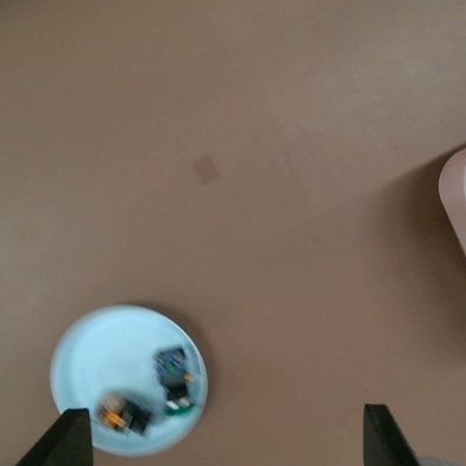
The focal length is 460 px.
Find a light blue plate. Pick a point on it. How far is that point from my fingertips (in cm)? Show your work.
Where the fingertips would meet: pixel (230, 414), depth ≈ 16.4 cm
Light blue plate: pixel (104, 354), depth ≈ 56.5 cm
Ahead = object depth − fingertip depth = 56.5 − 16.4 = 40.1 cm
Right of the fingertips ≈ -18.1 cm
Down from the fingertips ≈ 7.9 cm
Straight-line distance = √(ahead² + right² + down²) = √(40.1² + (-18.1)² + 7.9²) = 44.7 cm
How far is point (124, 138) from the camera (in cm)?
54.6
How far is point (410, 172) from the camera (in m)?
0.556
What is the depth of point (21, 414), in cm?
57.3
